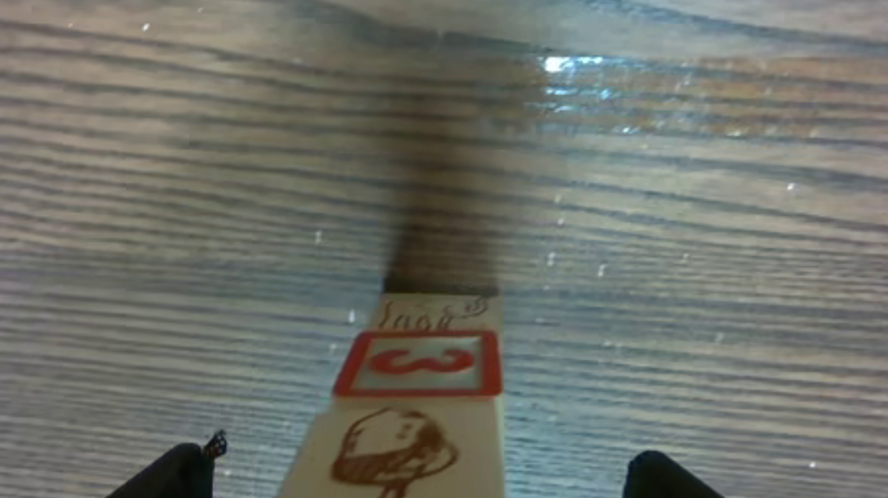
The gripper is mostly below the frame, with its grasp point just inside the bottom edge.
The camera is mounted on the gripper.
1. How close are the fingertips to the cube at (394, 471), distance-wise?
Roughly 0.9 cm.
